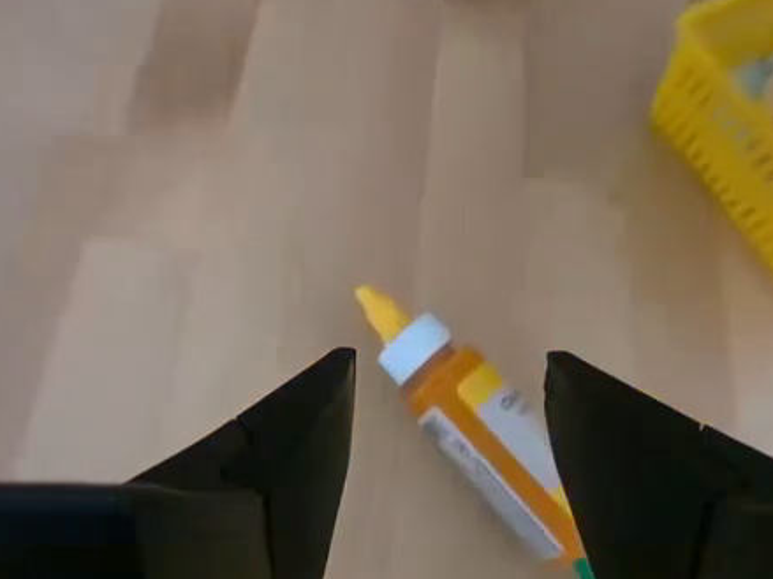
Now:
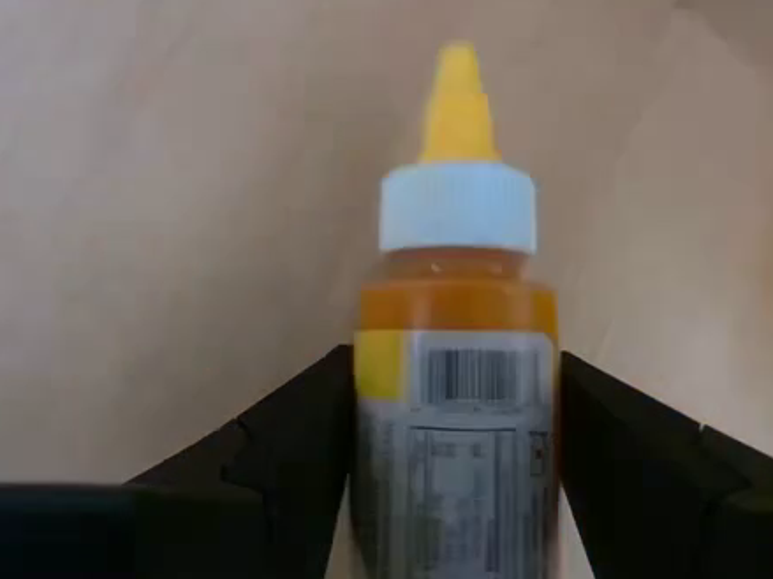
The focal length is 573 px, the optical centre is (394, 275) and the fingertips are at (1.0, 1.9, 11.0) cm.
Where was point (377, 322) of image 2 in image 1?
[425, 408]
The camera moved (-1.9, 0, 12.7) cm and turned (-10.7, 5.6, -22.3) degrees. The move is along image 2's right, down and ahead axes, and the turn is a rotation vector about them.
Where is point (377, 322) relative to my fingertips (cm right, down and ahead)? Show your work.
Match in image 1: (425, 408)
Lens distortion: small, but the point shifts too little to triangulate reliably
Depth ≈ 9.0 cm
Right of the camera = (x − centre x) × depth / focal length = (377 − 394) × 9.0 / 573 = -0.3 cm
Down from the camera = (y − centre y) × depth / focal length = (322 − 275) × 9.0 / 573 = 0.7 cm
From the fingertips = (right, down, depth) − fingertips = (-0.3, 0.7, 9.0) − (1.0, 1.9, 11.0) = (-1.3, -1.2, -2.0) cm
Would closing now pinch that exact spot? maybe
